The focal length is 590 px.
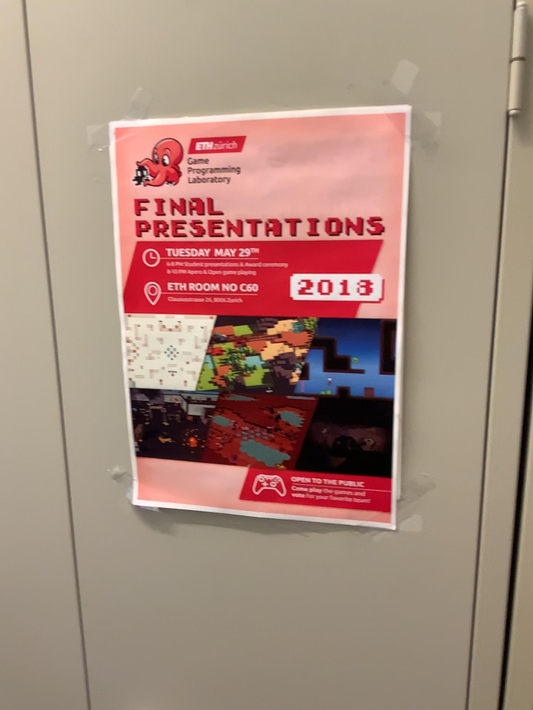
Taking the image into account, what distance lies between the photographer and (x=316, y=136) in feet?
1.83

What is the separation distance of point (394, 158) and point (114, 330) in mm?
344

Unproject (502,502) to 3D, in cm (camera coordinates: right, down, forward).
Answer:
(24, 16, 60)

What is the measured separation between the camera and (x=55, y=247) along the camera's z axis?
651 millimetres

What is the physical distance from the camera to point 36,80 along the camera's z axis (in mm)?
615

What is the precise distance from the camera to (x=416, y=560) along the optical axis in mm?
631

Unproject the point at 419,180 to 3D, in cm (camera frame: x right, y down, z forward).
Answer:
(14, -16, 55)

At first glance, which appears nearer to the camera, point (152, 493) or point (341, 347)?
point (341, 347)

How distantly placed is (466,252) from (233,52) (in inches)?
11.5

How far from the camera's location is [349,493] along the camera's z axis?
24.7 inches

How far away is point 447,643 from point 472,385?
29 centimetres

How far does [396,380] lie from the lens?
1.94 feet

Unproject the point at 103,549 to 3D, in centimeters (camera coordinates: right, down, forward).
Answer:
(-20, 25, 72)

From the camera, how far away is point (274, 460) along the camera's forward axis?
636 mm

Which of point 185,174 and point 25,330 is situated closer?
point 185,174

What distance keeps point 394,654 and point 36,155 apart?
675mm

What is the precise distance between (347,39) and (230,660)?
0.69 meters

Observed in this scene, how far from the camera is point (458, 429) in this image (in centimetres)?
59

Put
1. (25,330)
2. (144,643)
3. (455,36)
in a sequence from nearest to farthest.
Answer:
(455,36)
(25,330)
(144,643)

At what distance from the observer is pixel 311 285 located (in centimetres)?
59

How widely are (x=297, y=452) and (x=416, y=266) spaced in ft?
0.75

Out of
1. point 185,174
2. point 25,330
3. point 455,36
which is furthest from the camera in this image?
point 25,330

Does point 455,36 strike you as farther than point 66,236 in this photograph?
No
